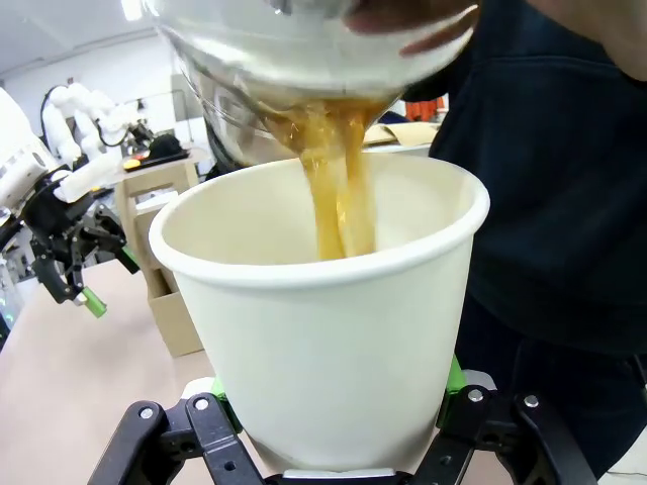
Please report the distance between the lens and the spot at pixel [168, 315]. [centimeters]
41.4 cm.
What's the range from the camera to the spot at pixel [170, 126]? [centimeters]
541.7 cm.
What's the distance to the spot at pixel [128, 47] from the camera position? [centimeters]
470.8 cm.
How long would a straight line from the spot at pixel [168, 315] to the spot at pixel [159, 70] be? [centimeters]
607.2 cm.
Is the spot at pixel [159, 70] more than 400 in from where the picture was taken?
No.
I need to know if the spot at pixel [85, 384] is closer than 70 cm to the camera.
Yes.
